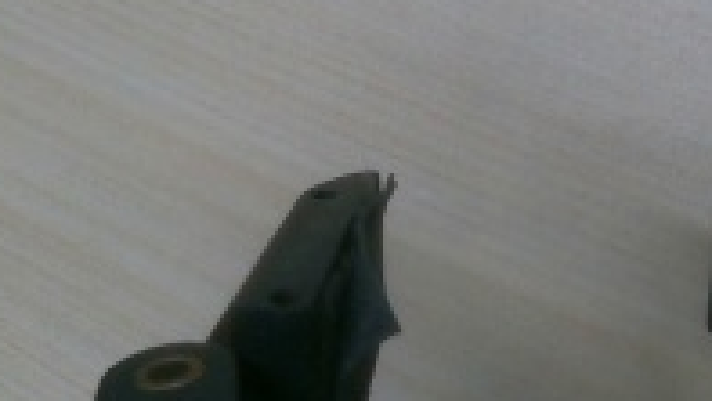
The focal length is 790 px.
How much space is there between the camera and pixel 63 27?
160 millimetres

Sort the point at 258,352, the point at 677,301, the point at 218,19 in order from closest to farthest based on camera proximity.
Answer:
1. the point at 258,352
2. the point at 677,301
3. the point at 218,19

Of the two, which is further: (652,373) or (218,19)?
(218,19)

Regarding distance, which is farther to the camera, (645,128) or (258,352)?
(645,128)

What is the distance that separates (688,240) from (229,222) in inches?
3.16

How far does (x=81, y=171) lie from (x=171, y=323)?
0.112ft

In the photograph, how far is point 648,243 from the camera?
121 mm

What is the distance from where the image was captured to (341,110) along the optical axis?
0.458 ft

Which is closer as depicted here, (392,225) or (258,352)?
(258,352)

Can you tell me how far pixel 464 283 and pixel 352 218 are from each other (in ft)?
0.153

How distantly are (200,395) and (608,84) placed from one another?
0.276 ft

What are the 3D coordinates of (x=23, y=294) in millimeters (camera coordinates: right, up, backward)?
(-63, -18, -163)

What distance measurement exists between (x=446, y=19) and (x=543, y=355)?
0.059 m

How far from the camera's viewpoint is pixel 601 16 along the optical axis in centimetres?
12.3

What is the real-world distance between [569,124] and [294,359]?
7.1 centimetres

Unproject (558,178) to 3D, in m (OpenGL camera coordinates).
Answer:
(0.033, 0.004, -0.126)

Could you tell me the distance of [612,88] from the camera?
0.122 m

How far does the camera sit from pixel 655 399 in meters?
0.121

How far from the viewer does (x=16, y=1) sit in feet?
0.538

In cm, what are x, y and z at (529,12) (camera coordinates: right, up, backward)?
(2.9, 3.1, -12.7)

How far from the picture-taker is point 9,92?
0.165 meters

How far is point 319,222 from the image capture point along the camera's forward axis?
0.295ft

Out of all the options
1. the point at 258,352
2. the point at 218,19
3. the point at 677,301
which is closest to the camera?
the point at 258,352
